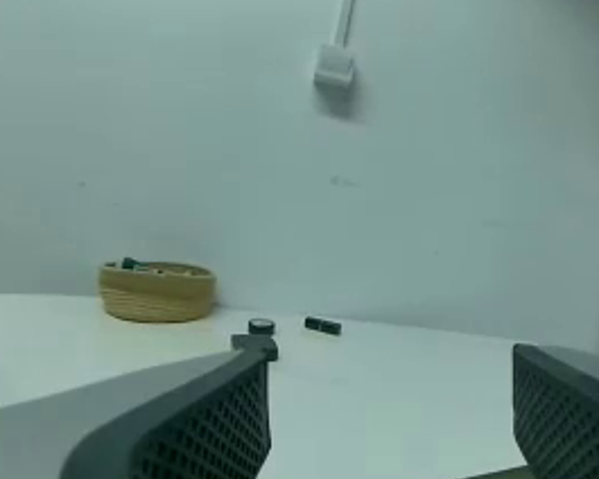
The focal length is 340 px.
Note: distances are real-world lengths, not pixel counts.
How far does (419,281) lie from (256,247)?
403 millimetres

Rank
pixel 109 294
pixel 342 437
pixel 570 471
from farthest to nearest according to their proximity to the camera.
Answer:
pixel 109 294, pixel 342 437, pixel 570 471

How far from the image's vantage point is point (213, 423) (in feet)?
0.26

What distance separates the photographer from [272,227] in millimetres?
800

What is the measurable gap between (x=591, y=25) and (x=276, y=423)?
1518mm

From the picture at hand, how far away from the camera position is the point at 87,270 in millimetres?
787

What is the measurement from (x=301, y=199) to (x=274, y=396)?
460 millimetres

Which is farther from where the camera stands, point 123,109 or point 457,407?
point 123,109

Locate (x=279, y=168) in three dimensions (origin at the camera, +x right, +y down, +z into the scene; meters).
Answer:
(-0.050, -0.162, 0.791)

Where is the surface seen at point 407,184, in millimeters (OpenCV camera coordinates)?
(264, -135, 807)

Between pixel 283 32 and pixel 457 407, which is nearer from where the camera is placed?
pixel 457 407

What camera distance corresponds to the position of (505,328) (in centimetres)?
85.0

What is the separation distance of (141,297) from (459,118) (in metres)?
0.84

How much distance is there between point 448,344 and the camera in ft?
2.26

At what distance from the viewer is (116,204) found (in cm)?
78.0

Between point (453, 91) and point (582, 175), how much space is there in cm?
53.6

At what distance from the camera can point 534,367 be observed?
0.245 feet

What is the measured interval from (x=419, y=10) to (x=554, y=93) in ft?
1.71

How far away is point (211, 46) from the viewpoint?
2.496 ft

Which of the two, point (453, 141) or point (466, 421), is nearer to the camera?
point (466, 421)

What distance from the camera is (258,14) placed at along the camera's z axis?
760 millimetres

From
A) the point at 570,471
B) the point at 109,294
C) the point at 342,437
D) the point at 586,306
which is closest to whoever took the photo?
the point at 570,471

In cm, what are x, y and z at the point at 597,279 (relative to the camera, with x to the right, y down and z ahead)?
(96.5, 17.1, 86.2)
